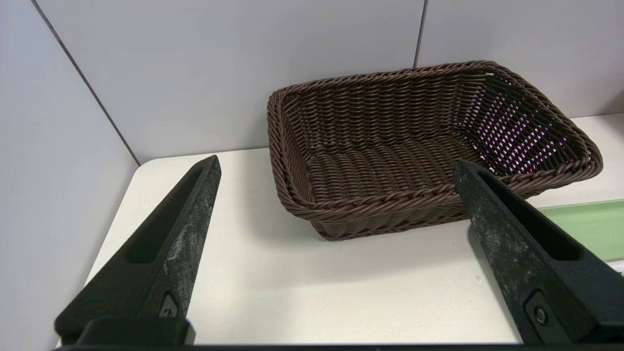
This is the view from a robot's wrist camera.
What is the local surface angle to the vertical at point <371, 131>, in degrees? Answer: 10
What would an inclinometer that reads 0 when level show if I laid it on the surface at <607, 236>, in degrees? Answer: 1
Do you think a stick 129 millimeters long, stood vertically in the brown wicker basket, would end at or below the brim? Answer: No
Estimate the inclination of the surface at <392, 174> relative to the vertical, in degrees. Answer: 89
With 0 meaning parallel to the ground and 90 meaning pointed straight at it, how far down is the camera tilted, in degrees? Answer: 45
